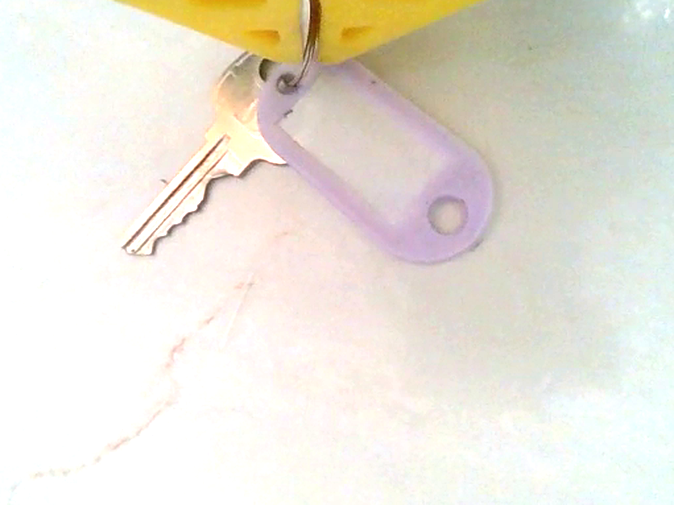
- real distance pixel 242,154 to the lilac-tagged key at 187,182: 1.3cm
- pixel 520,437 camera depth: 8.0cm
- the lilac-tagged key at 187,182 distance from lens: 10.4cm
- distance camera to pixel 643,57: 8.3cm
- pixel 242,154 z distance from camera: 10.1cm
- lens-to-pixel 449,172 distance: 8.9cm
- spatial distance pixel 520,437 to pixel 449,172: 4.3cm
